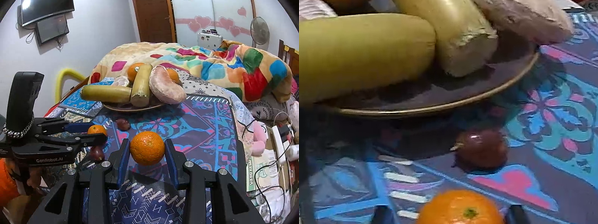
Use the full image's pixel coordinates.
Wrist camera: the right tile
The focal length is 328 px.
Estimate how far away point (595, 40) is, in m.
0.252
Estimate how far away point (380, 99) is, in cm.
15.7
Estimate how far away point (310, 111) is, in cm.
16.0
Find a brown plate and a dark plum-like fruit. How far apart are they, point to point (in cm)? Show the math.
Brown plate: pixel (503, 87), depth ≈ 15.6 cm
Dark plum-like fruit: pixel (482, 148), depth ≈ 14.6 cm
Gap in the image plane ≈ 3.1 cm
Depth gap = 15.6 - 14.6 = 1.0 cm
Straight-line distance = √(gap in the image plane² + depth gap²) = √(3.1² + 1.0²) = 3.3 cm
